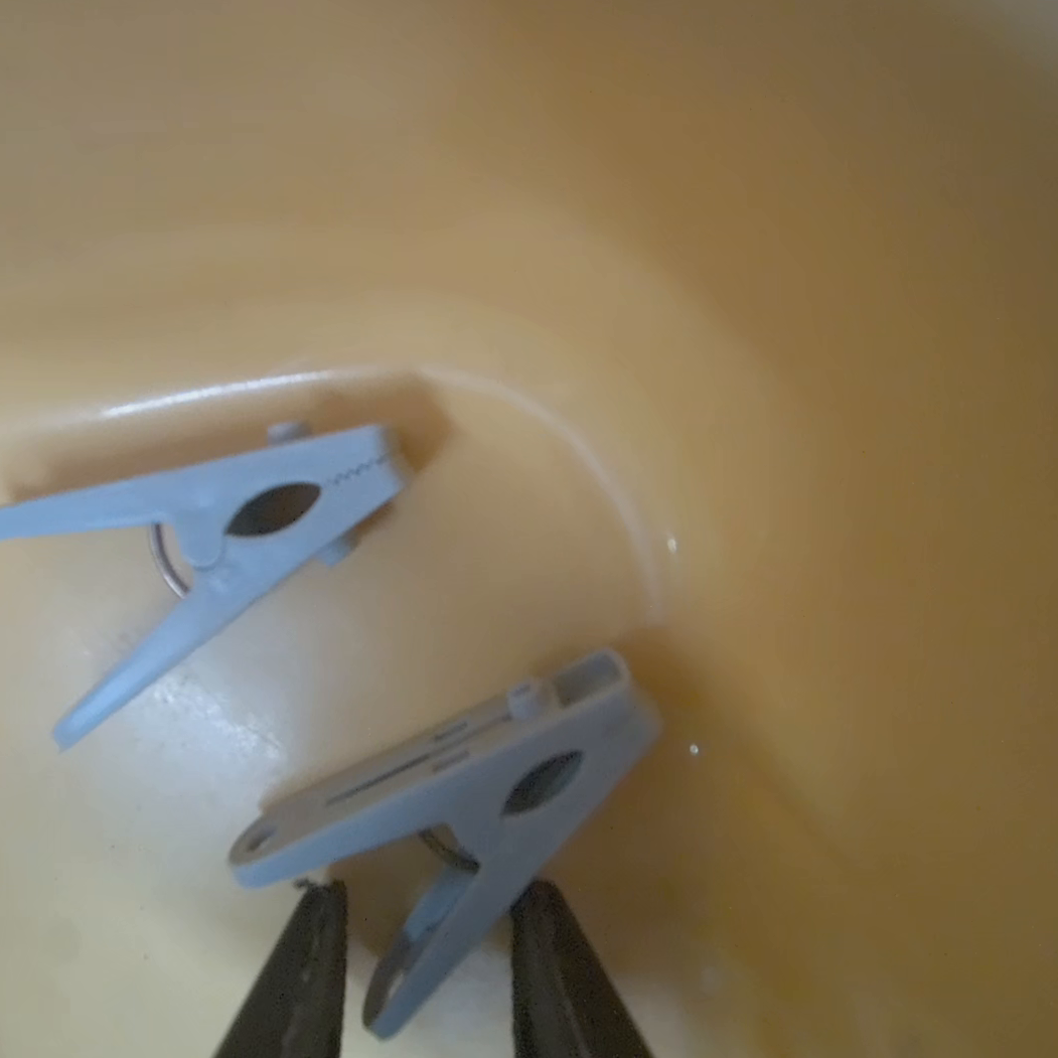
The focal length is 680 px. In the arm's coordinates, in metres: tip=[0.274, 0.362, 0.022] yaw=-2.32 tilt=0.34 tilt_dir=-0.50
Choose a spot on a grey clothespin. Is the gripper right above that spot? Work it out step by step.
Grey clothespin: pixel (506, 777)
Where the gripper would land: (433, 910)
Gap right in the image ~ 0.009 m
Gap up in the image ~ 0.024 m
Image right, in the arm's axes = (cos(yaw), sin(yaw)) = (cos(-2.32), sin(-2.32)) = (-0.681, -0.732)
Image up, in the arm's axes = (-sin(yaw), cos(yaw)) = (0.732, -0.681)
Move = gap right * image right + gap up * image up = 0.009 * (-0.681, -0.732) + 0.024 * (0.732, -0.681) = (0.011, -0.023) m
Target = tip + move = (0.274, 0.362) + (0.011, -0.023) = (0.285, 0.339) m
Length of the move = sqrt(0.011**2 + (-0.023)**2) = 0.025 m
Lined up (within 0.02 m)? 0.025 >= 0.02, so no
